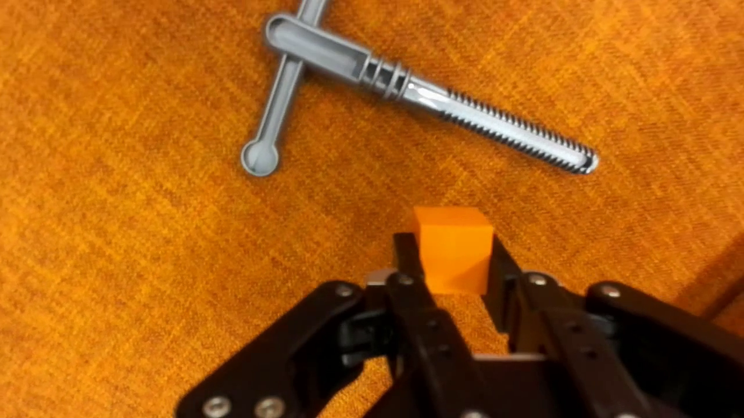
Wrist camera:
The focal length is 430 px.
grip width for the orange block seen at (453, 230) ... 2.6 cm
